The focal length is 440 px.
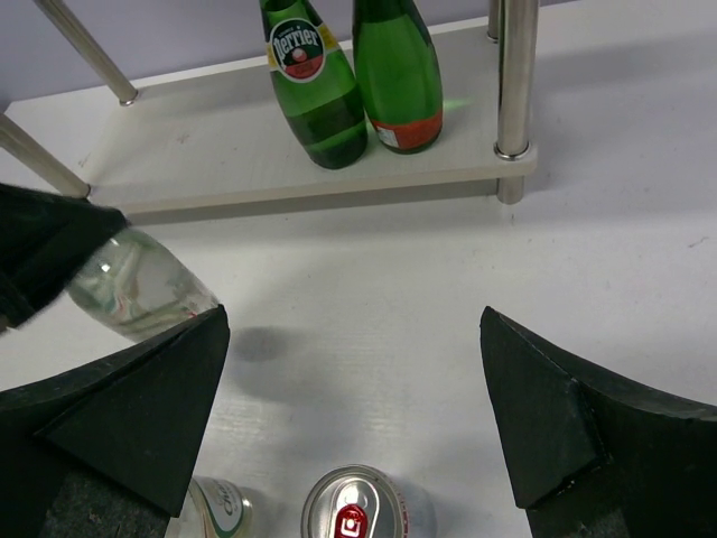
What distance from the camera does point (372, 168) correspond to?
0.40 meters

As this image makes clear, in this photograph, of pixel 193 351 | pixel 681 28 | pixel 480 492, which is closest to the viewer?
pixel 193 351

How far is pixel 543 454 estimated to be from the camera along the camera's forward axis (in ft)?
0.31

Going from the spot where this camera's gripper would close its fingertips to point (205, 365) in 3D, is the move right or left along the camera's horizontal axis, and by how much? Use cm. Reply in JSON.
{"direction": "left", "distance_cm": 4.3}

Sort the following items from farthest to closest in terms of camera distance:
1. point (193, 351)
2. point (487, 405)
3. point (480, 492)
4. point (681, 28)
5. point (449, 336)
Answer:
point (681, 28)
point (449, 336)
point (487, 405)
point (480, 492)
point (193, 351)

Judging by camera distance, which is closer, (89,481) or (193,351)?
(89,481)

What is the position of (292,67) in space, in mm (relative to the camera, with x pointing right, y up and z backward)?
(-55, 147, -324)

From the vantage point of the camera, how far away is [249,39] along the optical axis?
641 millimetres

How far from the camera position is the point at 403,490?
1.074 ft

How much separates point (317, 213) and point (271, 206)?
60 millimetres

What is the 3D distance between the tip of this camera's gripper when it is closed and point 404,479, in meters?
0.23

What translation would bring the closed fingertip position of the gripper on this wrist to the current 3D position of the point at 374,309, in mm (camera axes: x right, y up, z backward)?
(12, -21, -257)

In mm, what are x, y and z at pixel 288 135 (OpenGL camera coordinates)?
(-82, 136, -456)

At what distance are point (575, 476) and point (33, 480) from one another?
9.0cm

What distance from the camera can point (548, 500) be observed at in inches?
3.61

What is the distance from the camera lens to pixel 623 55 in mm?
483

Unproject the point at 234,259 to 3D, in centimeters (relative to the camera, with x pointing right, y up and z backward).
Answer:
(-14.4, 0.8, -47.6)

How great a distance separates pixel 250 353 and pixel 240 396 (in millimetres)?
40

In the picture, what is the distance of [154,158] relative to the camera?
0.49 m

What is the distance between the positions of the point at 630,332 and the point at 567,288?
57mm

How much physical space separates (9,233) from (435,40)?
426 mm

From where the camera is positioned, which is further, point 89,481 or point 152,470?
point 152,470

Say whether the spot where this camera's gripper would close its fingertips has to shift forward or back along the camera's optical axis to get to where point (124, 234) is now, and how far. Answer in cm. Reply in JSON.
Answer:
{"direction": "forward", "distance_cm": 12.1}

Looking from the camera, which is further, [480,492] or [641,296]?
[641,296]

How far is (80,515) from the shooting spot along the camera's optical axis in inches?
3.07

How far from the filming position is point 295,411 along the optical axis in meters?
0.38

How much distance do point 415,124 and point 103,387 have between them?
32.9 centimetres
